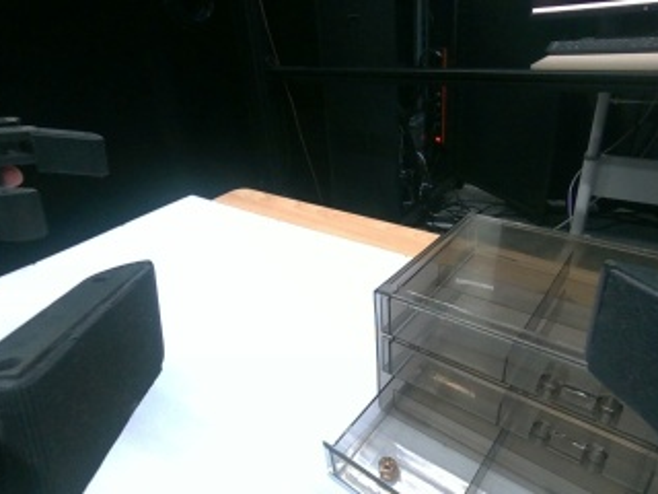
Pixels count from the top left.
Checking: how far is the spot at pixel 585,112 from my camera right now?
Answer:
about 184.8 cm
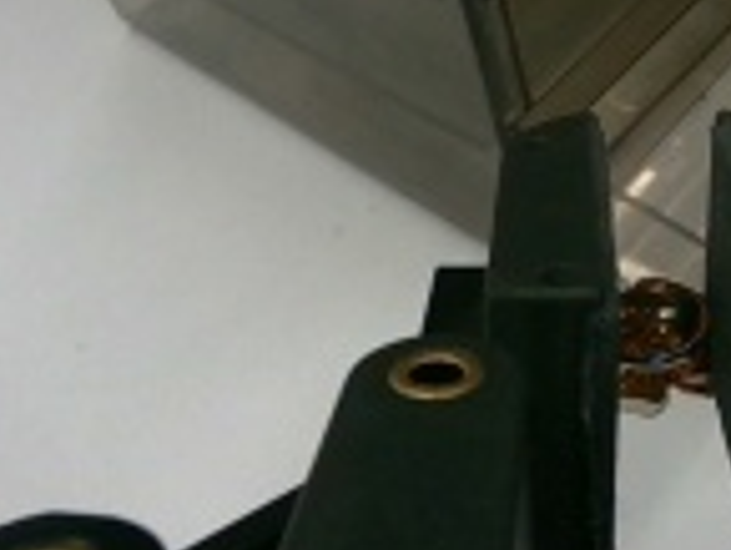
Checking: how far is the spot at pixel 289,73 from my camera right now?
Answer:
about 22.5 cm
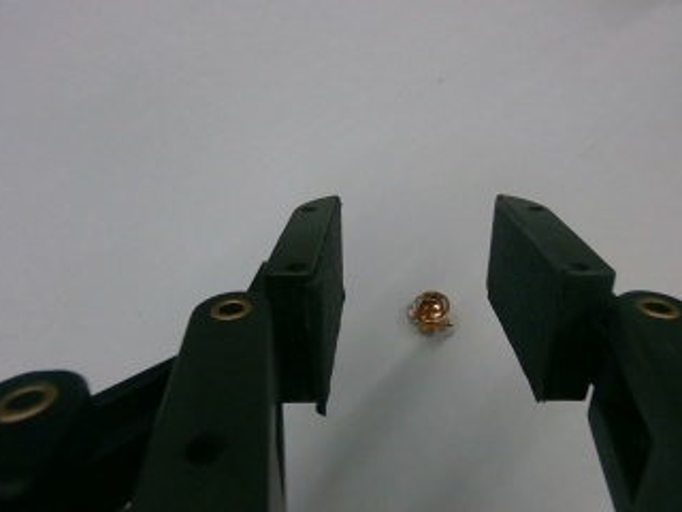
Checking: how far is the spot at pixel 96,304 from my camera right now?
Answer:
about 15.6 cm
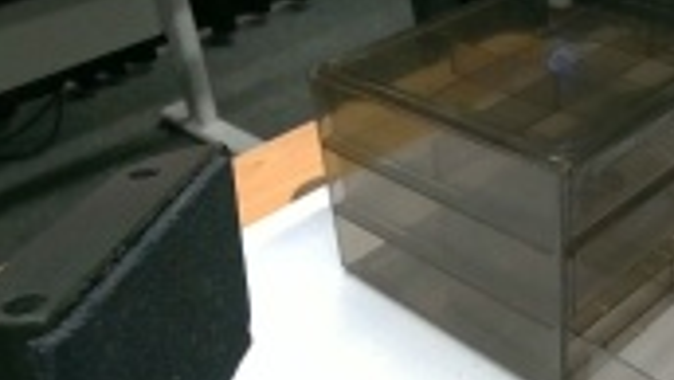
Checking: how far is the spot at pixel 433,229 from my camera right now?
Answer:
about 33.5 cm
